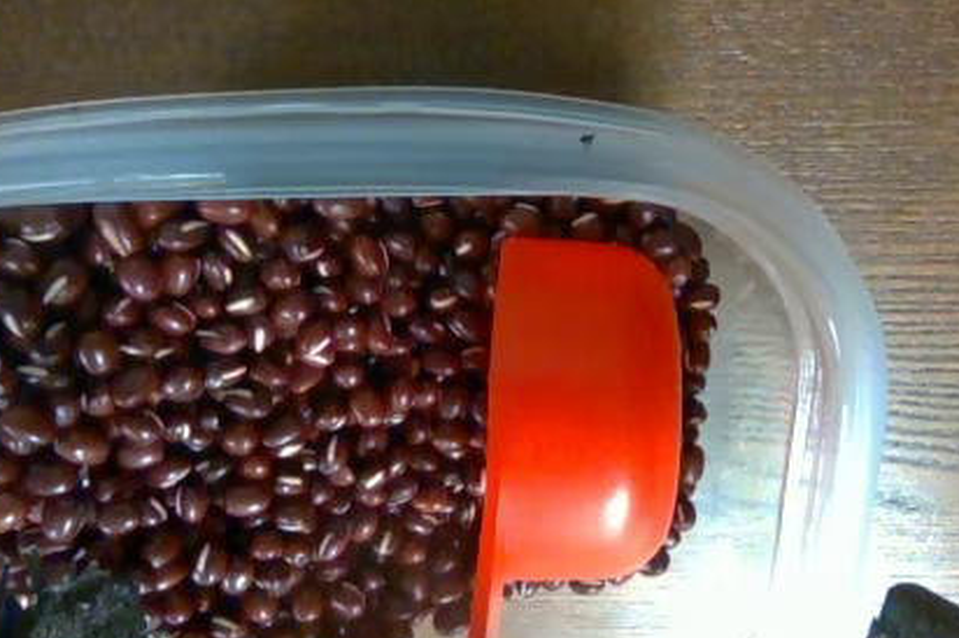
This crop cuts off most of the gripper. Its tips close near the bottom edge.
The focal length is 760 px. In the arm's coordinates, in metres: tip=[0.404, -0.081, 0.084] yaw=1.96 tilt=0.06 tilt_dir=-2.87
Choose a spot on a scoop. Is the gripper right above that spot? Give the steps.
Scoop: at (583, 371)
Going straight down, the gripper lands at: (516, 530)
Gap right in the image ≈ 0.010 m
Gap up in the image ≈ 0.023 m
Image right, in the arm's axes = (cos(yaw), sin(yaw)) = (cos(1.96), sin(1.96)) = (-0.379, 0.925)
Image up, in the arm's axes = (-sin(yaw), cos(yaw)) = (-0.925, -0.379)
Move = gap right × image right + gap up × image up = 0.010 × (-0.379, 0.925) + 0.023 × (-0.925, -0.379) = (-0.025, 0.001) m
Goal = tip + move = (0.404, -0.081) + (-0.025, 0.001) = (0.379, -0.080) m
Length of the move = √((-0.025)² + 0.001²) = 0.025 m
Lined up (within 0.02 m)? 0.025 ≥ 0.02, so no
